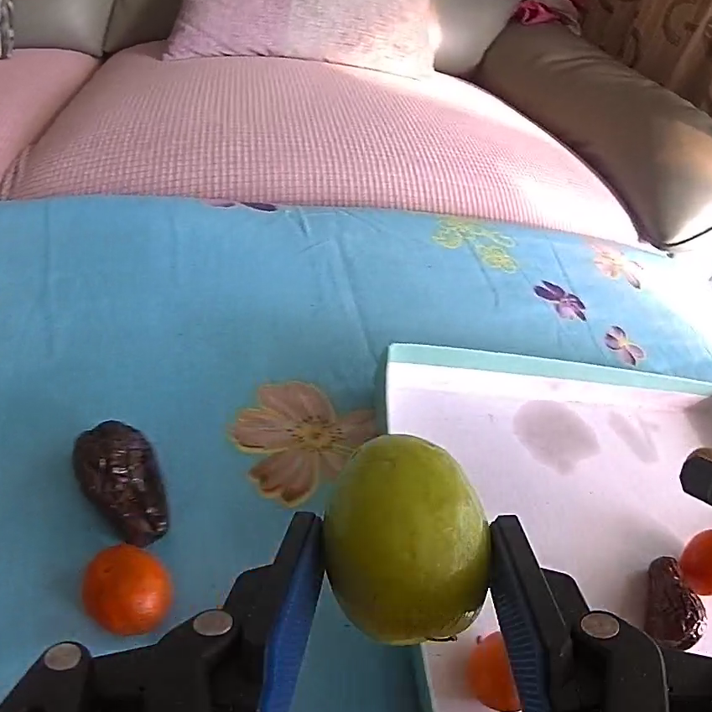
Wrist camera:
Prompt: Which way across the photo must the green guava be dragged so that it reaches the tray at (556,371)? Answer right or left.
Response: right

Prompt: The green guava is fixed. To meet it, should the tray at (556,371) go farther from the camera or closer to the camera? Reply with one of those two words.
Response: closer

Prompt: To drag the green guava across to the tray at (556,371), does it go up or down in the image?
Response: up

